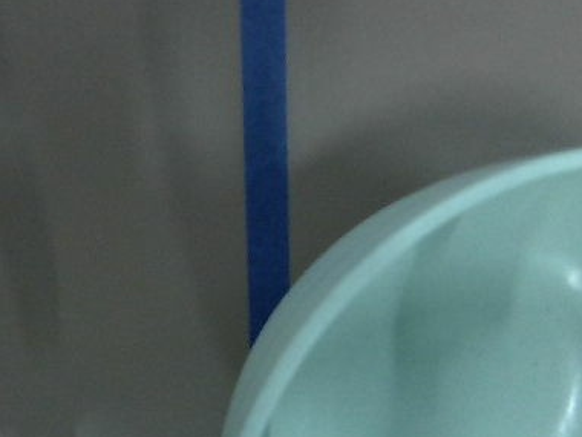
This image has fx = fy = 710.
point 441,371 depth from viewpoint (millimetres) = 174
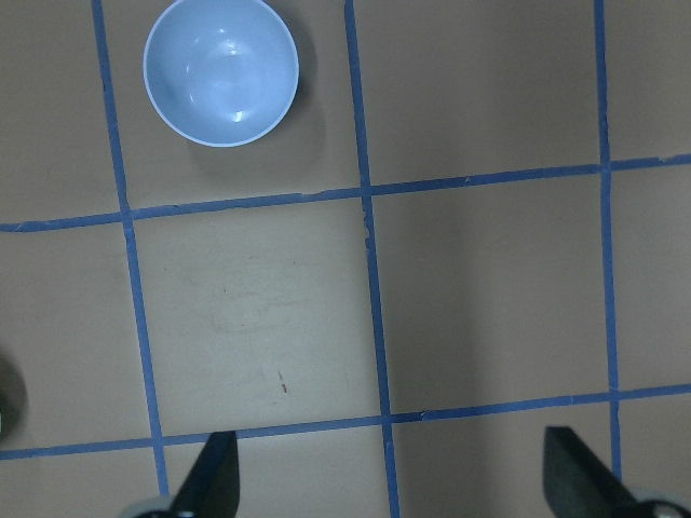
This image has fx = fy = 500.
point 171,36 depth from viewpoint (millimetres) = 446
